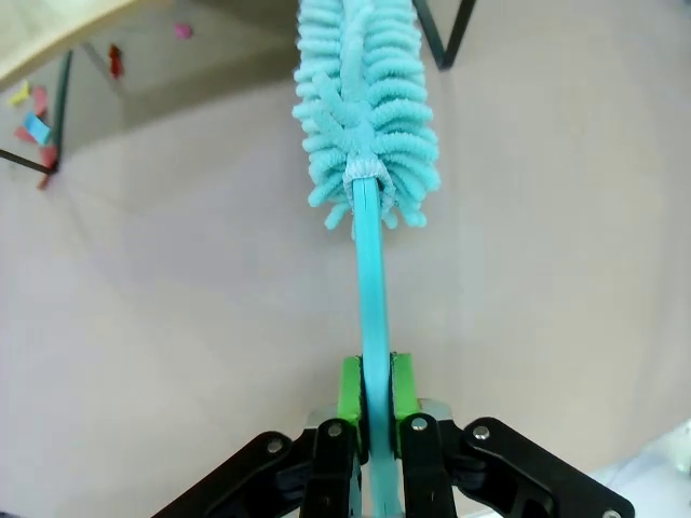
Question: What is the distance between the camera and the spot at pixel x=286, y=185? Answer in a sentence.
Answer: The camera is separated from the spot at pixel x=286, y=185 by 0.309 m.

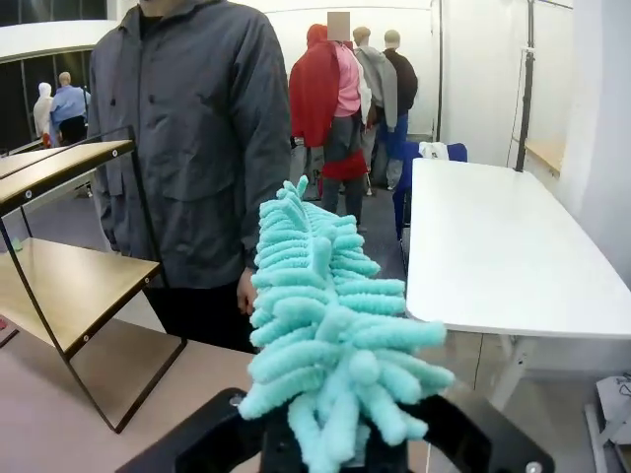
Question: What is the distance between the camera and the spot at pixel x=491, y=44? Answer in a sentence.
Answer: The camera is separated from the spot at pixel x=491, y=44 by 2.696 m.

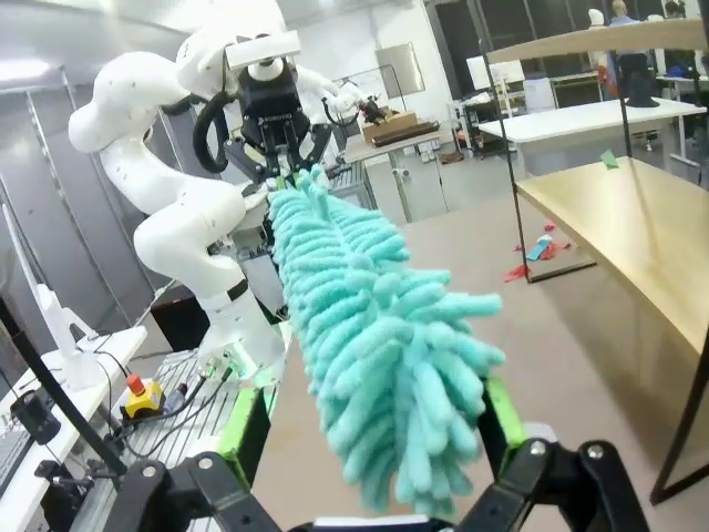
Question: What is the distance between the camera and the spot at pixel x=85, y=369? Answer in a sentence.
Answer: The camera is separated from the spot at pixel x=85, y=369 by 0.785 m.

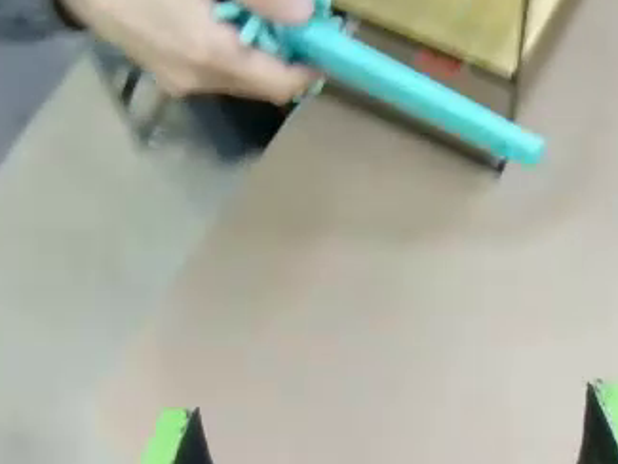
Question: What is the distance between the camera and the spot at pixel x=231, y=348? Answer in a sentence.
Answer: The camera is separated from the spot at pixel x=231, y=348 by 0.592 m.

